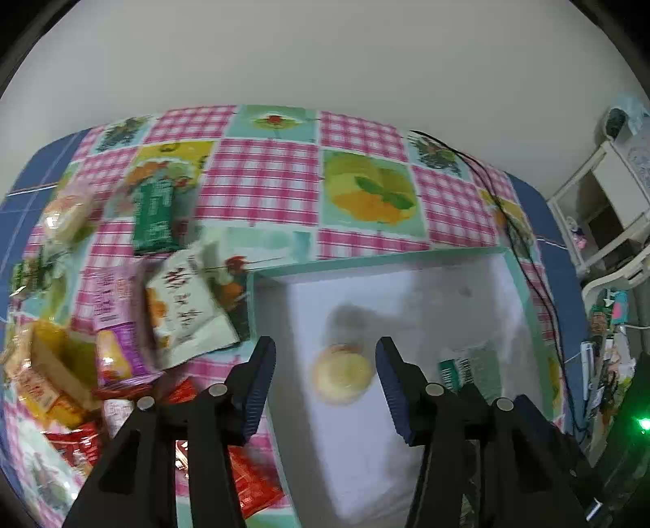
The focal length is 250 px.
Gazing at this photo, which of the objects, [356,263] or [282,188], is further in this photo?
[282,188]

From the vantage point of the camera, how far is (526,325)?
0.727 feet

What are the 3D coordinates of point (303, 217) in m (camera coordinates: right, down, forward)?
(-0.019, -0.058, 0.230)

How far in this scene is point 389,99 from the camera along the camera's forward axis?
0.982 ft

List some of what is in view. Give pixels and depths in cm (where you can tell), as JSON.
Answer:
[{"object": "green snack packet", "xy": [463, 367], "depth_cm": 17.3}, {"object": "white pack", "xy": [187, 308], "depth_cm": 16.4}, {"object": "dark green pack", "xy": [156, 217], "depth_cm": 17.7}, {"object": "yellow jelly cup", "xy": [342, 375]}, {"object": "red pack", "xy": [248, 479], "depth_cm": 12.7}, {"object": "purple pack", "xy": [115, 320], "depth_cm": 13.2}]

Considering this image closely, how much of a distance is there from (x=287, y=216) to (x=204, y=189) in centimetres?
9.4

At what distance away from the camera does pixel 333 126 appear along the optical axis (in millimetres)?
297

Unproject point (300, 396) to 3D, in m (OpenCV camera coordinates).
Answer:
(-0.017, 0.086, 0.169)

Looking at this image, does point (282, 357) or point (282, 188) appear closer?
point (282, 357)

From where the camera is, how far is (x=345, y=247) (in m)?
0.228

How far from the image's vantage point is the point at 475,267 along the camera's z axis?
9.83 inches

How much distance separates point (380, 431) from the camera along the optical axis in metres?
0.166

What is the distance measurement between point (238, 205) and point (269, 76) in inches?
8.70

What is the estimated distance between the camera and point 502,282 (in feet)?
0.817

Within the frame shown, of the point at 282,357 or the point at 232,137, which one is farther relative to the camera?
the point at 232,137

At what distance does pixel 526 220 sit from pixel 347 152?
1.113 ft

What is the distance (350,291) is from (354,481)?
160 millimetres

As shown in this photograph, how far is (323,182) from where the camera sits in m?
0.250
